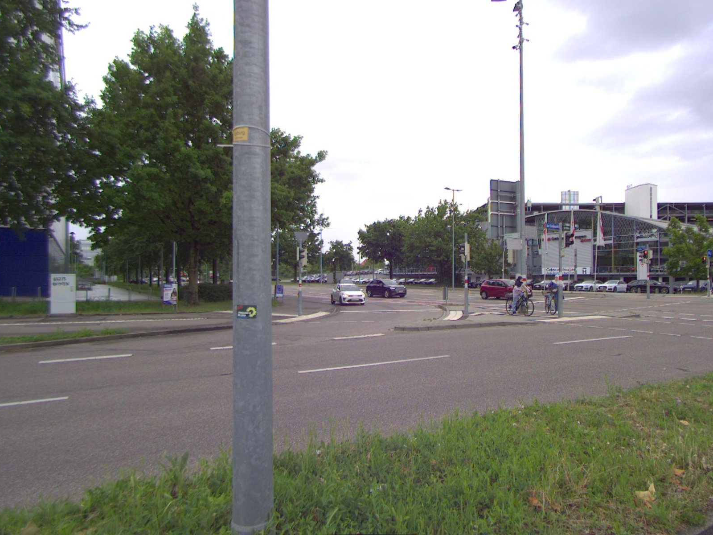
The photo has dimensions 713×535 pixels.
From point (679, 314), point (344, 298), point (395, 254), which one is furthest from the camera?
point (395, 254)

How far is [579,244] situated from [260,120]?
72075 mm

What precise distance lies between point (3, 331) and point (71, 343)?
282 cm

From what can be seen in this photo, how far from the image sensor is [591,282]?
148ft

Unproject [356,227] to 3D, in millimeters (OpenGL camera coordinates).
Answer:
(108, 6429, -72687)

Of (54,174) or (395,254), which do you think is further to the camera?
(395,254)

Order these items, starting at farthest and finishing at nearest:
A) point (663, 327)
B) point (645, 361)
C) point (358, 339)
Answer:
point (663, 327) → point (358, 339) → point (645, 361)

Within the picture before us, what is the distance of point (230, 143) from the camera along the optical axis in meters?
2.04

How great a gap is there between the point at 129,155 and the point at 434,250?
46.8 m

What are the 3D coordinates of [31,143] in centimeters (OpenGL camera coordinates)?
(-1297, 476, -1819)

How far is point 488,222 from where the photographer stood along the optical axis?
70.1 ft

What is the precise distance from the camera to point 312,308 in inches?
903

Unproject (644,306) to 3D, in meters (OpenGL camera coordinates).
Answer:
(13.78, -1.78, -20.40)

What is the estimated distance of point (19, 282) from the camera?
105 feet

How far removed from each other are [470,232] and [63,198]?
51.8 meters

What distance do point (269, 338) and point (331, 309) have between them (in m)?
12.7

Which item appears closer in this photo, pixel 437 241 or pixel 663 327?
pixel 663 327

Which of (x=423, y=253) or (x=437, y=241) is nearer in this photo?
(x=437, y=241)

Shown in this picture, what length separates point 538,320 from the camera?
14.1m

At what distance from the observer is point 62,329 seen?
11.4 metres

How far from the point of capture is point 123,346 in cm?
973

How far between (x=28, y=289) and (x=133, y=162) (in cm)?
1921

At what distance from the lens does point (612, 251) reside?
2532 inches
